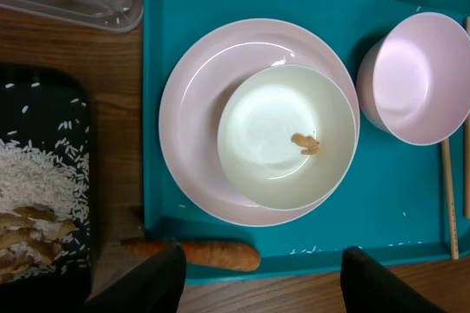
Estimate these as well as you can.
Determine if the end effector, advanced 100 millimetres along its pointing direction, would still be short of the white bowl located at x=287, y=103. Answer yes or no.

yes

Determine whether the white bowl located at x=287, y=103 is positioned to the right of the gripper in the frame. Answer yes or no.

yes

